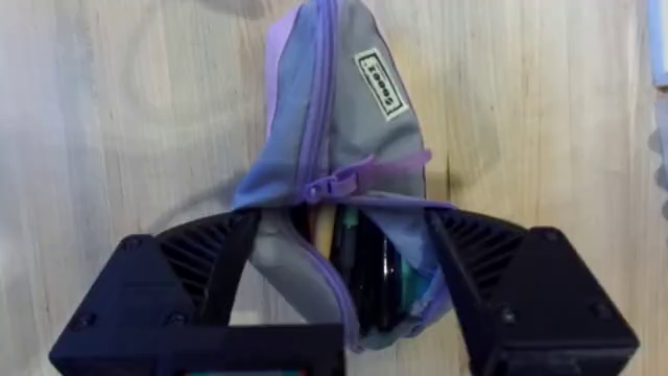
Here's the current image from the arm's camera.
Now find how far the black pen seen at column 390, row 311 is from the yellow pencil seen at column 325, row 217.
6.0 cm

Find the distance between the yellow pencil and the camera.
18.0 cm

